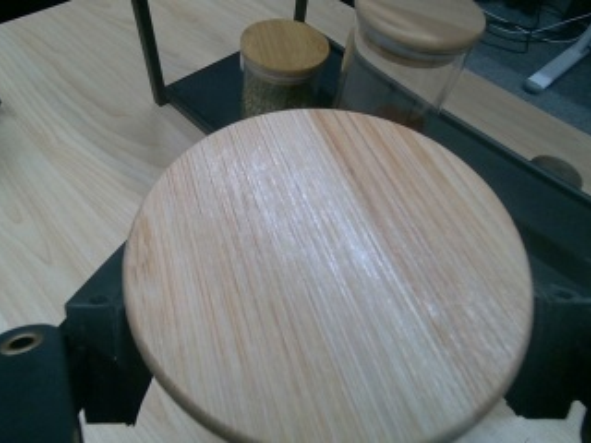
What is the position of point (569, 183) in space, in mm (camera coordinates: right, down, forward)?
(240, -33, 364)

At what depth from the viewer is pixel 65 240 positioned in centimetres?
27.2

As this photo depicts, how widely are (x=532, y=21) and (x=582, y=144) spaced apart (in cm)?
213.5

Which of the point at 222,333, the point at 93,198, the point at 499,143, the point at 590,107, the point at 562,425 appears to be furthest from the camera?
the point at 590,107

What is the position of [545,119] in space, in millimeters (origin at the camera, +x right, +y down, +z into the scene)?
(252, -104, 418)

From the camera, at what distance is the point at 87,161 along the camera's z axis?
12.43 inches

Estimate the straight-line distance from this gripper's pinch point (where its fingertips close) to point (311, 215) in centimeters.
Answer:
4.2

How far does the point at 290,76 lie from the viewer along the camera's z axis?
0.273 m

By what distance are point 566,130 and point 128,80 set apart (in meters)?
0.434

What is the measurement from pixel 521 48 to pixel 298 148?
2291mm

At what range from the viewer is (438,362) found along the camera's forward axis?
2.25 inches

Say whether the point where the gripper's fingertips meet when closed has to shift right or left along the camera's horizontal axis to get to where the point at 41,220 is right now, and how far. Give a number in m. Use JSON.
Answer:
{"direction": "left", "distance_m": 0.185}

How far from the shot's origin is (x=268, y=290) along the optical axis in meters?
0.062

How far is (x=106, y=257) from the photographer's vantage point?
0.883 feet

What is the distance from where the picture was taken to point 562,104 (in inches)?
67.11

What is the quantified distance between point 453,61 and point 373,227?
0.180 metres

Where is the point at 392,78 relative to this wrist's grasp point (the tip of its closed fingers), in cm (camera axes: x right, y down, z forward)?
(5.0, -8.5, 11.0)

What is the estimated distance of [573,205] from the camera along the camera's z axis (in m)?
0.339

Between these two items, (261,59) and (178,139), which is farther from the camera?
(178,139)

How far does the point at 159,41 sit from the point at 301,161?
421 millimetres

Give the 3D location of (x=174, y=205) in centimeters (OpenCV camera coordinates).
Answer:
(-2.2, -0.3, 7.1)

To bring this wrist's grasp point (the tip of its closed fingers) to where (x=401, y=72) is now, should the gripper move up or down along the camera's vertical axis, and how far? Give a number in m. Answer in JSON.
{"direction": "up", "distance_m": 0.086}

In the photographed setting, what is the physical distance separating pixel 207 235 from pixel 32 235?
26.5 centimetres

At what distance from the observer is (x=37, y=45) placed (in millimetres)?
397

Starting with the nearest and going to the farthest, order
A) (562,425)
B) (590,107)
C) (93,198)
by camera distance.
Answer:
1. (562,425)
2. (93,198)
3. (590,107)

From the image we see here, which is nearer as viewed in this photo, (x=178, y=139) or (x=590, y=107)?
(x=178, y=139)

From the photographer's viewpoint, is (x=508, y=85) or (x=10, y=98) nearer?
(x=10, y=98)
